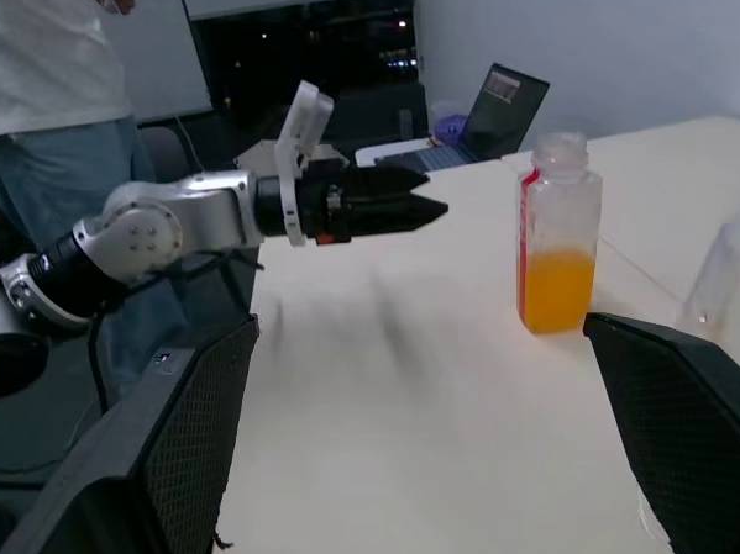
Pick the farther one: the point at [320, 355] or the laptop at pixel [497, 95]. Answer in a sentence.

For the point at [320, 355] versus the laptop at pixel [497, 95], the deeper object is the laptop at pixel [497, 95].

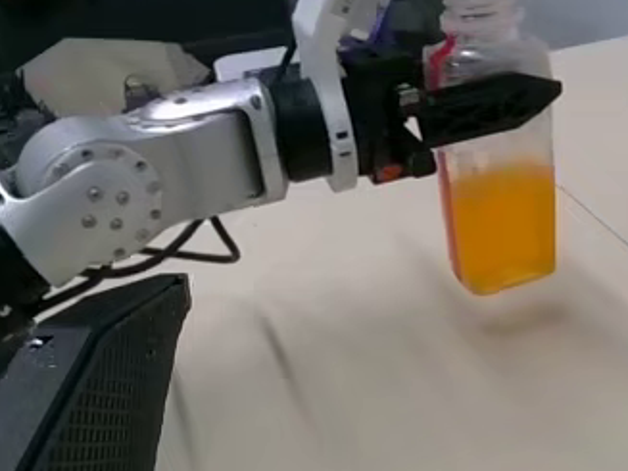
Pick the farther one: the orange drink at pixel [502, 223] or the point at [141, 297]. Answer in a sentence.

For the orange drink at pixel [502, 223] versus the point at [141, 297], the deeper object is the orange drink at pixel [502, 223].

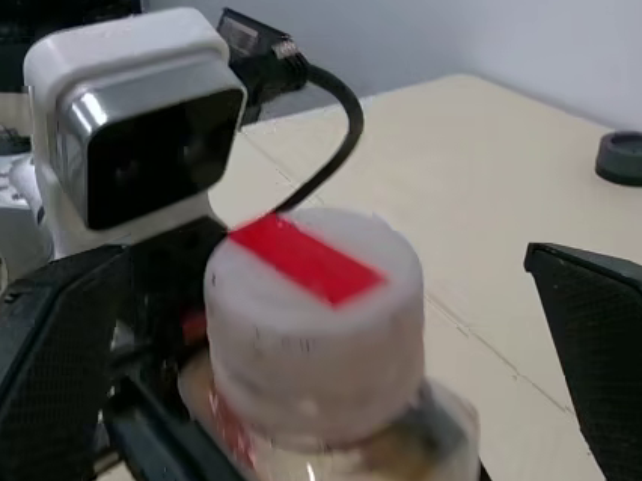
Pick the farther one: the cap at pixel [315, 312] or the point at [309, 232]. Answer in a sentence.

For the cap at pixel [315, 312] versus the point at [309, 232], the deeper object is the point at [309, 232].

